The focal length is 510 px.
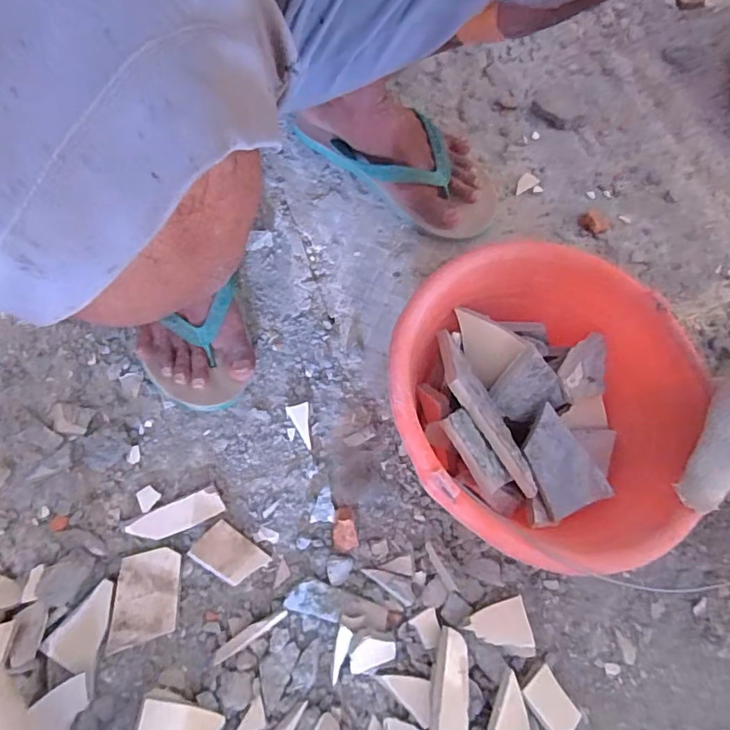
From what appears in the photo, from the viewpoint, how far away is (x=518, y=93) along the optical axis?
63.4cm

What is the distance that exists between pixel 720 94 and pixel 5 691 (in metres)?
0.944

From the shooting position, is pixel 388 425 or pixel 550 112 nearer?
pixel 388 425

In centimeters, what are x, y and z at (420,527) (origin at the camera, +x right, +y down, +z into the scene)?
(5.3, 15.7, 51.9)

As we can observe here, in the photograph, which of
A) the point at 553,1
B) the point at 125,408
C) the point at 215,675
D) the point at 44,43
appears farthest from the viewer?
the point at 125,408

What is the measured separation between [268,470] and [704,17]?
31.25 inches

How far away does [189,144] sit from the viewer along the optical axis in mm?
102

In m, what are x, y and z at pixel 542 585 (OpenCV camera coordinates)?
(0.168, 0.209, 0.516)

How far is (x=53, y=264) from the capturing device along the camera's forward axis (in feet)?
0.394

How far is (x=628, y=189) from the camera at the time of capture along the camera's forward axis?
2.048 ft

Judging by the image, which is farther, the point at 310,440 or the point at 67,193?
the point at 310,440

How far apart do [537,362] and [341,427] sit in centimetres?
21.1

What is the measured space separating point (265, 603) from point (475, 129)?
0.579 metres

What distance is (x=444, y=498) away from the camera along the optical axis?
14.56 inches

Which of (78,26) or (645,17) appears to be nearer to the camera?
(78,26)

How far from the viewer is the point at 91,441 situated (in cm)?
49.5

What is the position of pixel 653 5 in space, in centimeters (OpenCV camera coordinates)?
(38.3, -47.9, 67.0)

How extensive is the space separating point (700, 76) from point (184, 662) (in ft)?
2.933

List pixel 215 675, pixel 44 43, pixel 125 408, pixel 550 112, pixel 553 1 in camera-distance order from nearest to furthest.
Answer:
1. pixel 44 43
2. pixel 553 1
3. pixel 215 675
4. pixel 125 408
5. pixel 550 112

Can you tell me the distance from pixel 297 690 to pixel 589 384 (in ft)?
1.228

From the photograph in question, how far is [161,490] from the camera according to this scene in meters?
0.508

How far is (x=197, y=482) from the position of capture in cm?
51.5

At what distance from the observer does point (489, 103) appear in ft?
2.062
